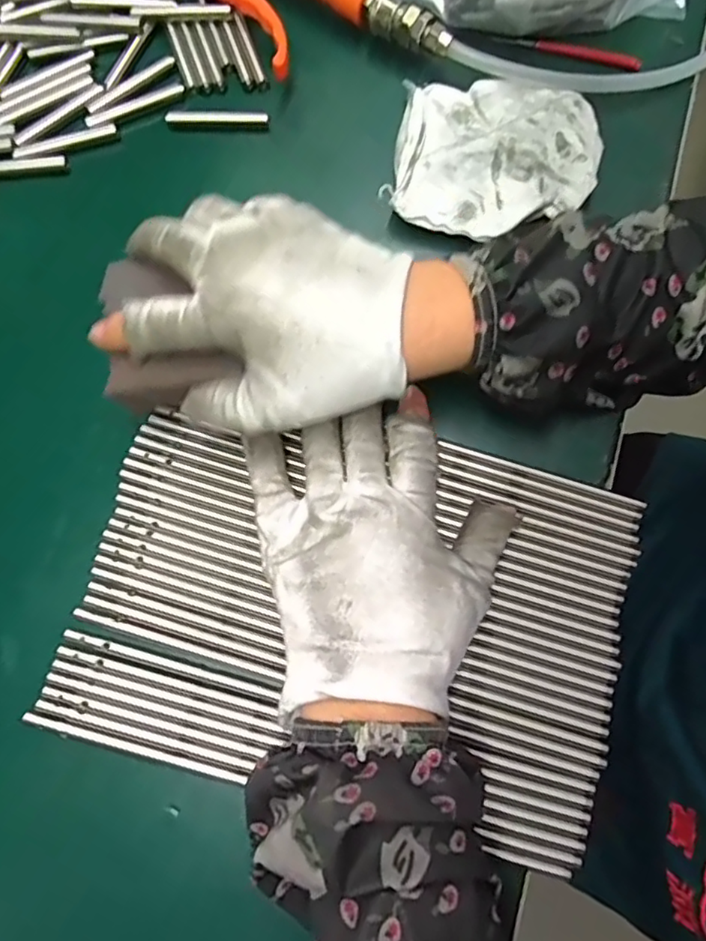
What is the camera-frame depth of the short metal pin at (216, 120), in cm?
34.5
